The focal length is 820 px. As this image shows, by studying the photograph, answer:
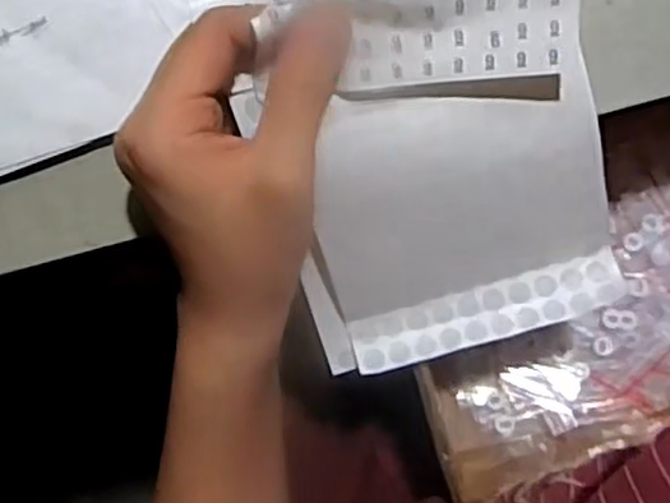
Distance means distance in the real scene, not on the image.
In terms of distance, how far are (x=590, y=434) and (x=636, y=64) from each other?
20.9cm

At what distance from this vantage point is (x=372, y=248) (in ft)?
1.180

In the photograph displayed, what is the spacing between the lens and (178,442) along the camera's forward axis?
357 millimetres

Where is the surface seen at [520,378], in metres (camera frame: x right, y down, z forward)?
(0.099, 0.067, 0.461)

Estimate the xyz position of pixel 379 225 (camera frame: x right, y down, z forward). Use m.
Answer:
(0.018, -0.012, 0.352)

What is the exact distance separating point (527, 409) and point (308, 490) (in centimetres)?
13.2

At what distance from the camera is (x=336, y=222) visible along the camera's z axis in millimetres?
348

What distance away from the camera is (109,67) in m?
0.349

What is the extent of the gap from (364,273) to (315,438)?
159 mm

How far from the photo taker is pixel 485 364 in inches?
18.34

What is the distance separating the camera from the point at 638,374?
45.5 centimetres

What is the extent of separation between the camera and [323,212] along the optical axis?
13.54 inches

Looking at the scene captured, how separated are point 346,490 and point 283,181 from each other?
0.842 ft

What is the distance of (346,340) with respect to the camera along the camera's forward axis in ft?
1.288

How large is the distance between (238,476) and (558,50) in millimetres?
216

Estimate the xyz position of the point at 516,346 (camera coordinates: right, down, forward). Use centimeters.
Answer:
(9.7, 5.1, 46.3)

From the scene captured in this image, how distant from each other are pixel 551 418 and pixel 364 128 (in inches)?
8.43

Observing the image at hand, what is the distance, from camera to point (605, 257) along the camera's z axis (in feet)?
1.280
